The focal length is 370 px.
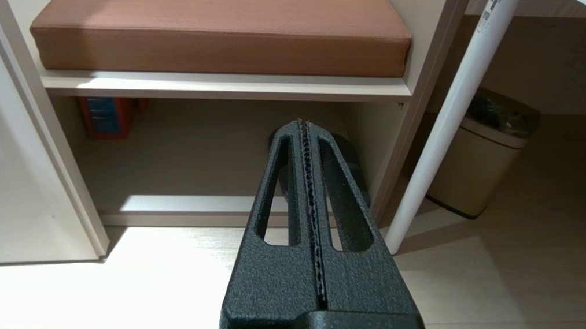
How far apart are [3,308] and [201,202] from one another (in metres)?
0.482

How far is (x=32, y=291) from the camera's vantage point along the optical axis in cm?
80.4

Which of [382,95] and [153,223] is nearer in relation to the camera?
[382,95]

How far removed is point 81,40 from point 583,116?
1.684 metres

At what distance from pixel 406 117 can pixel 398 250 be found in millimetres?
386

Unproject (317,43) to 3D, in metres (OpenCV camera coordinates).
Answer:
(0.043, -0.224, 0.688)

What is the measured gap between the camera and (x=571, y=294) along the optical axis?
0.957m

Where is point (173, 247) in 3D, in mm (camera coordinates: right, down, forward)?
(-298, 207, 918)

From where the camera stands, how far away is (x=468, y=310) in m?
0.892

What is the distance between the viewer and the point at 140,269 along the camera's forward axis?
2.852ft

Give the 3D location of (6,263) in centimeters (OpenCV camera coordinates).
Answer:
(-67.3, 23.4, 83.6)

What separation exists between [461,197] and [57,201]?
975 millimetres

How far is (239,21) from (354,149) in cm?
52.6

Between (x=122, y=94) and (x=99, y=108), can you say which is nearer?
(x=122, y=94)

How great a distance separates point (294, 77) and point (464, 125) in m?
0.458

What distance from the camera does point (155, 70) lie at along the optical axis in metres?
0.696

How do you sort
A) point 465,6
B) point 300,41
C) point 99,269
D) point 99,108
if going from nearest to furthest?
point 465,6 < point 300,41 < point 99,269 < point 99,108

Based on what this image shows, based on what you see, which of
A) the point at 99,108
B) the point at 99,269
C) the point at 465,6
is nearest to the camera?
the point at 465,6

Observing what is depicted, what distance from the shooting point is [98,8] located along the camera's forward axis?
2.196ft

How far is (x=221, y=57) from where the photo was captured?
27.12 inches

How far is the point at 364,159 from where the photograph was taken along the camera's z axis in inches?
39.17

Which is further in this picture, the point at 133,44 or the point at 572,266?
the point at 572,266

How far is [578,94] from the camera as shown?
4.701 feet
